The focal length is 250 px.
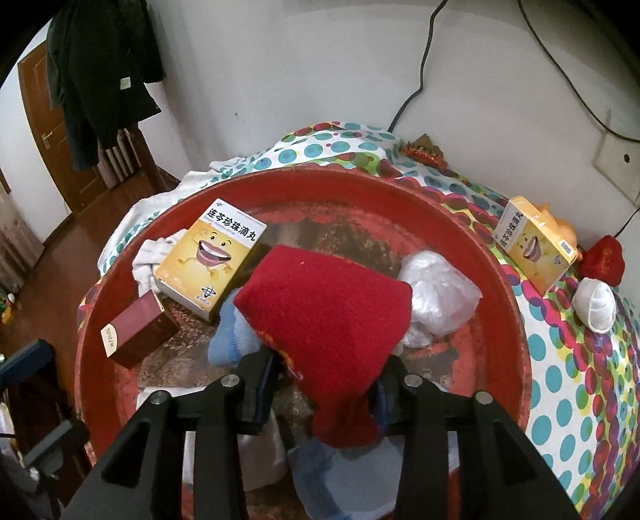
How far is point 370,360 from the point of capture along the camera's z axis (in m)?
0.08

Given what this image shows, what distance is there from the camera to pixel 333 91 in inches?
13.06

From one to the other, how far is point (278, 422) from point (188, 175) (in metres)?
0.63

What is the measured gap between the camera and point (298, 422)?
0.13 meters

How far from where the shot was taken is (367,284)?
9.7 centimetres

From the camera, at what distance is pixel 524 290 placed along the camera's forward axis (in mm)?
168

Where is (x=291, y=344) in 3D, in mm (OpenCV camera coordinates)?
(-11, 27, 89)

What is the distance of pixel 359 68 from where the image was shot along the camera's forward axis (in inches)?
10.70

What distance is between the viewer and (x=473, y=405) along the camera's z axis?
63mm

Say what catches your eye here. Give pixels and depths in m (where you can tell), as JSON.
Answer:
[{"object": "red knitted sock", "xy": [332, 308], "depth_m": 0.088}, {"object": "round red metal tray", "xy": [516, 304], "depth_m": 0.123}, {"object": "dotted-cloth desk", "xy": [568, 400]}]

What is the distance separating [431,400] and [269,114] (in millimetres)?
575

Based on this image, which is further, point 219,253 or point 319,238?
point 319,238

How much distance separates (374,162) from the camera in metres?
0.27

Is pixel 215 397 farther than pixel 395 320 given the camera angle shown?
No

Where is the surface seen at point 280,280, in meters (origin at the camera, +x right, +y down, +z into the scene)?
(-0.015, 0.003, 0.091)

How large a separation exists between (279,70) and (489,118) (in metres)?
0.38

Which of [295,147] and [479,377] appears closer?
[479,377]

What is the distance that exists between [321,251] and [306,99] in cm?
34.7
